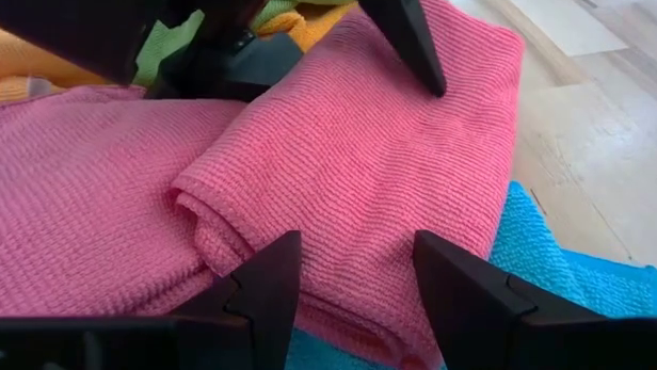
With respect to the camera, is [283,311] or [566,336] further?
[283,311]

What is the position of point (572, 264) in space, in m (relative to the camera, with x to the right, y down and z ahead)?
(0.092, 0.030, 0.130)

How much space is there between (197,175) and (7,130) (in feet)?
0.312

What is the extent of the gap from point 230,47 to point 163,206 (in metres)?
0.089

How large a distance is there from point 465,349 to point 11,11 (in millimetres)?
136

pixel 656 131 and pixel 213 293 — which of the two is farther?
pixel 656 131

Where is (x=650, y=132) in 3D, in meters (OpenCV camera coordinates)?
(0.162, -0.026, 0.173)

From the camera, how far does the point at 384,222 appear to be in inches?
4.32

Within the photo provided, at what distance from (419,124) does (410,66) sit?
0.91 inches

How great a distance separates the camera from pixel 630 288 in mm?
125

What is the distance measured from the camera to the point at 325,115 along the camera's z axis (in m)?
0.123

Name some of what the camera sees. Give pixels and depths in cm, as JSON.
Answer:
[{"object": "pink towel", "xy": [343, 173], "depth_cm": 11.6}]

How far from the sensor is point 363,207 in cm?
11.3

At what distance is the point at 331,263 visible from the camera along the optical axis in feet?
0.333

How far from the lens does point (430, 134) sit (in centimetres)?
13.4

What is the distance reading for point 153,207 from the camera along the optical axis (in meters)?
0.106

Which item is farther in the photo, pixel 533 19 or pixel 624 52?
pixel 533 19

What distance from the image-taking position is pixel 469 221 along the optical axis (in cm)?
11.1
